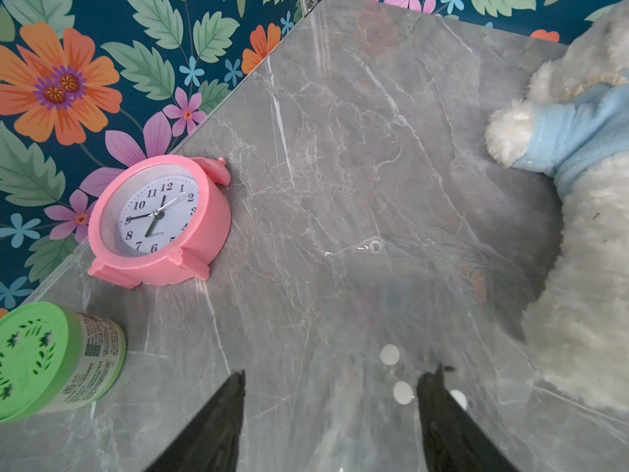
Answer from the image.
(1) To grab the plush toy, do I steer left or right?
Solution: right
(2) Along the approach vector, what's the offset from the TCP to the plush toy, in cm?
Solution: 11.5
